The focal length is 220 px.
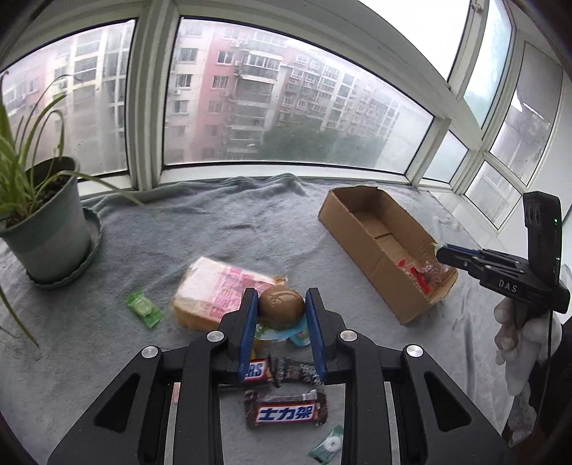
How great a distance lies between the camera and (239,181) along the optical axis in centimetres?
39.7

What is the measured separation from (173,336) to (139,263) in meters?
0.106

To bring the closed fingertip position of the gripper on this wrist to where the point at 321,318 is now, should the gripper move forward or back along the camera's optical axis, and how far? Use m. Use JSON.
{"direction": "back", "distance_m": 0.040}

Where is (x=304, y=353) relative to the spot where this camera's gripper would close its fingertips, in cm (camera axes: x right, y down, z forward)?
(2.5, 9.0, 8.2)

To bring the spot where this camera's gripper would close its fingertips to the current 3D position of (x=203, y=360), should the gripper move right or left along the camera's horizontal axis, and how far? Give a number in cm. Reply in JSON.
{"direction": "left", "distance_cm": 2.7}

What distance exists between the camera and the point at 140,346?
0.167 metres

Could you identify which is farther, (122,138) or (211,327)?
(122,138)

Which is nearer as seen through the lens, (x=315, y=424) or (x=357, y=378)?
(x=357, y=378)

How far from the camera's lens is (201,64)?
0.834ft

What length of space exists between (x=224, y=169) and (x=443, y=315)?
0.501 metres

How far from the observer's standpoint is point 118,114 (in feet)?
0.782

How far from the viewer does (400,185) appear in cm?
70.4

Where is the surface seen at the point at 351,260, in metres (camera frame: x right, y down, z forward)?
(0.113, 0.037, 0.341)

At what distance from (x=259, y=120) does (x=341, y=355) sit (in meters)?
0.417

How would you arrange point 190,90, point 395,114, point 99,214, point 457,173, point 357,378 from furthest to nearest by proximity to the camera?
1. point 457,173
2. point 395,114
3. point 190,90
4. point 99,214
5. point 357,378

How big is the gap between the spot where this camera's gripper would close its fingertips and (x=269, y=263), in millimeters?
163

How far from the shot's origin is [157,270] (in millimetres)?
234

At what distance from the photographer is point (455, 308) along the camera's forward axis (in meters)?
0.320

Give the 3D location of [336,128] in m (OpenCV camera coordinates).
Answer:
(0.133, -0.263, 0.474)

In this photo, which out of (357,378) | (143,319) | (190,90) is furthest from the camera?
(190,90)

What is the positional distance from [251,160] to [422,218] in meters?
0.507

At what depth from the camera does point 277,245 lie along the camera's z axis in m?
0.322

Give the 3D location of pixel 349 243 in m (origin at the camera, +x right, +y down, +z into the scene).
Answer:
(0.107, 0.009, 0.341)

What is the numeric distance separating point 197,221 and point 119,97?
0.252 m

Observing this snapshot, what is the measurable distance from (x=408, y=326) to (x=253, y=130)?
17.22 inches

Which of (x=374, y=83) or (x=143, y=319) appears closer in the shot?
(x=143, y=319)

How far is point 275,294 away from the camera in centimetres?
12.6
